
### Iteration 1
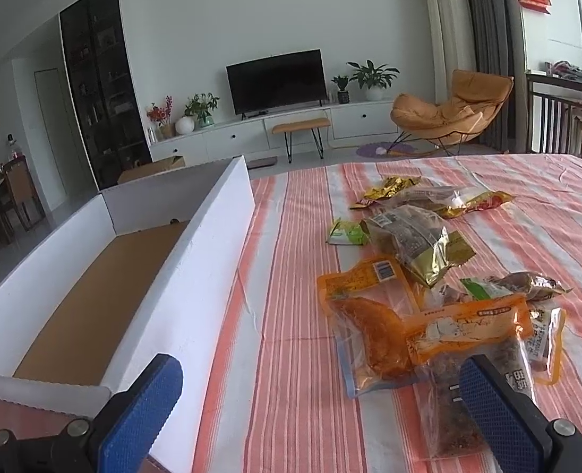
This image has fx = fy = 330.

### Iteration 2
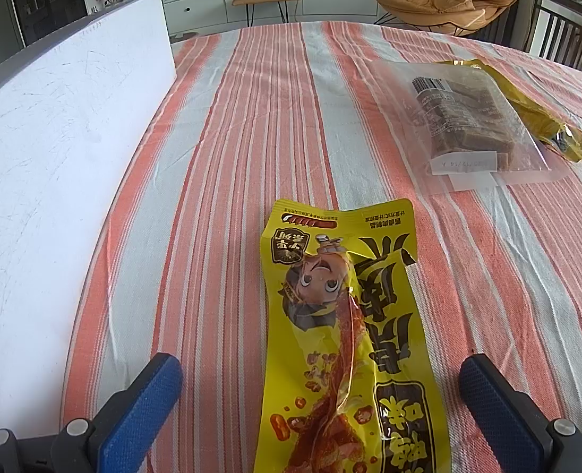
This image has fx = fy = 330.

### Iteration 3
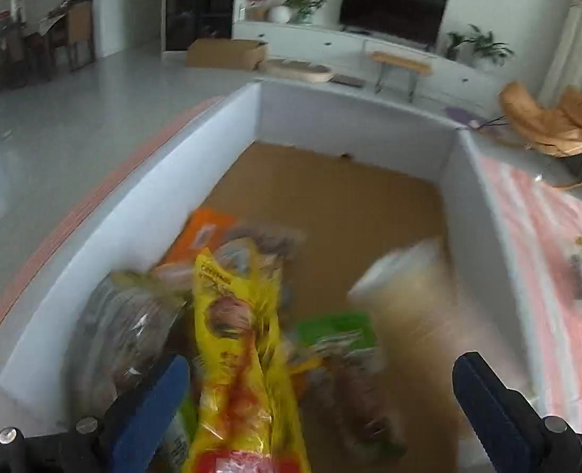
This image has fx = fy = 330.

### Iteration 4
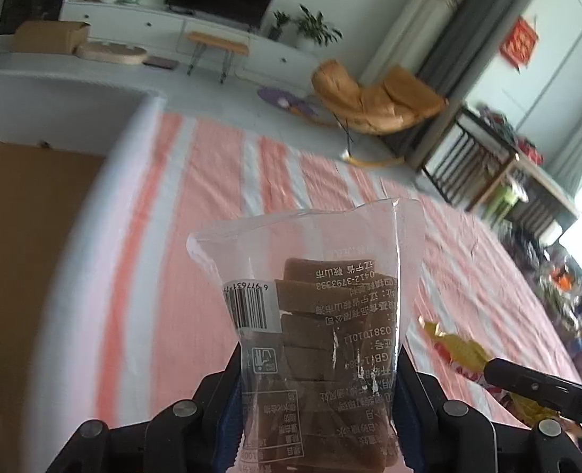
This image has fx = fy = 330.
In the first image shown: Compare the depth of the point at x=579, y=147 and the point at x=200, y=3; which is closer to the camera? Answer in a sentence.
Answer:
From the camera's viewpoint, the closer of the point at x=579, y=147 and the point at x=200, y=3 is the point at x=579, y=147.
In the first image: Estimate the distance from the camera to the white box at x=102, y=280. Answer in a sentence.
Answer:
The camera sees the white box at x=102, y=280 at a depth of 463 mm.
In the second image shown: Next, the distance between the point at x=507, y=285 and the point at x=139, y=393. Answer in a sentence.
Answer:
The 3D distance between the point at x=507, y=285 and the point at x=139, y=393 comes to 148 mm.
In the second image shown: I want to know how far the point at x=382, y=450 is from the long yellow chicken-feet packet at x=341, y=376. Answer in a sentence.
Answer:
Between the point at x=382, y=450 and the long yellow chicken-feet packet at x=341, y=376, the distance is 27 mm.
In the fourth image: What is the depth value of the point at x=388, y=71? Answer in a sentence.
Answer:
The camera is separated from the point at x=388, y=71 by 2463 mm.
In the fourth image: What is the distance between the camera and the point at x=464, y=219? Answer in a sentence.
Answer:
The range from the camera to the point at x=464, y=219 is 762 mm.
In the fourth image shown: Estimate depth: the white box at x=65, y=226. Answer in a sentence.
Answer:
From where the picture was taken, the white box at x=65, y=226 is about 268 mm away.
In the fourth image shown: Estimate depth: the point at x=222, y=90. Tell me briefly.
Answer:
The point at x=222, y=90 is at a depth of 2171 mm.
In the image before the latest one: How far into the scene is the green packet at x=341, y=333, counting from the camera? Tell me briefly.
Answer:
The green packet at x=341, y=333 sits 215 mm from the camera.
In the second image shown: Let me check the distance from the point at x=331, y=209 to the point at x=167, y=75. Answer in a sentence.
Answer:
The distance from the point at x=331, y=209 to the point at x=167, y=75 is 227 mm.
